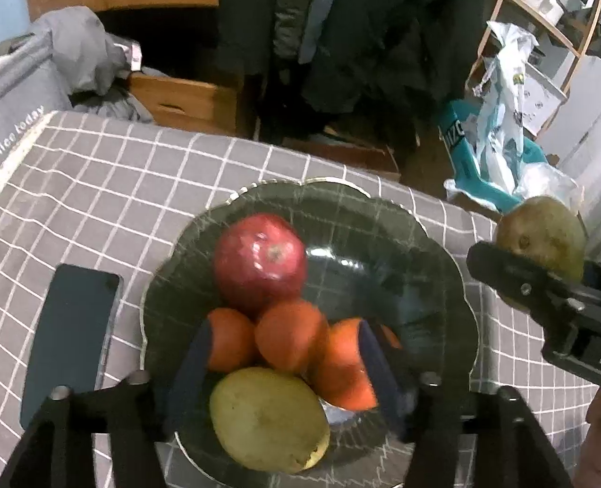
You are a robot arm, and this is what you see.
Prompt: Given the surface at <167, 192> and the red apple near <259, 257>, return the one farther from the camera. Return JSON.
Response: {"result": "surface at <167, 192>"}

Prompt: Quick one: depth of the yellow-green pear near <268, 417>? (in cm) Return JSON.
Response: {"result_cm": 13.7}

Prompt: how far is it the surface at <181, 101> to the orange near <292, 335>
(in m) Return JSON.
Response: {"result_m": 0.708}

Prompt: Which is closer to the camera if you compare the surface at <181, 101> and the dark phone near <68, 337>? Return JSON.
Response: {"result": "dark phone near <68, 337>"}

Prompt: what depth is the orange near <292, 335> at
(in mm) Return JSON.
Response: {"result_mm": 170}

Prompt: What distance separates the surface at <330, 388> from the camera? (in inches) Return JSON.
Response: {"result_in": 6.7}

